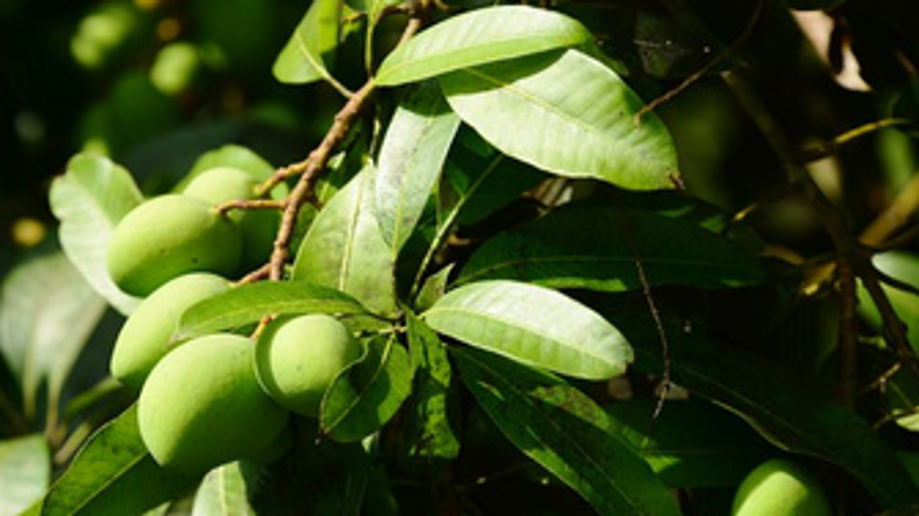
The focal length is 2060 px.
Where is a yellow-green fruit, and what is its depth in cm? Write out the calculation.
Position in the image: (207, 407)
Endpoints: (144, 440), (256, 380)
Size in the image = sqrt((256 - 144)^2 + (440 - 380)^2) = 127 px
Physical size ≈ 5.9 cm
Depth = focal length * physical size / size in the image = 2060 * 5.9 / 127 = 95.7 cm
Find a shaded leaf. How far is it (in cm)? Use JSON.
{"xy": [582, 454], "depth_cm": 95.8}
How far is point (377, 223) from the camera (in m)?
1.004
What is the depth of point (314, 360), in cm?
92.8
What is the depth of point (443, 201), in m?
1.022
